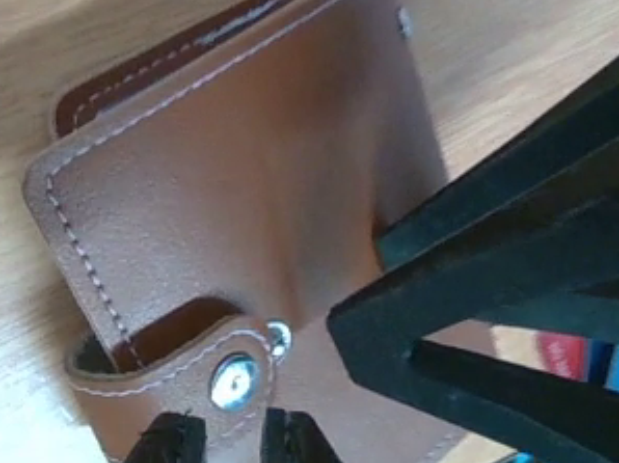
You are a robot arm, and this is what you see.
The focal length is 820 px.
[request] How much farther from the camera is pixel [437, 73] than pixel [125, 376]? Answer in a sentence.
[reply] My estimate is 49 mm.
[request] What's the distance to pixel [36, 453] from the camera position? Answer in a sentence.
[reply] I'd say 141 mm.
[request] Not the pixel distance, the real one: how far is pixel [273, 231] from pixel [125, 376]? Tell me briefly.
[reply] Roughly 35 mm in a straight line.
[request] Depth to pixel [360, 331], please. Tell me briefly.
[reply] About 137 mm from the camera.
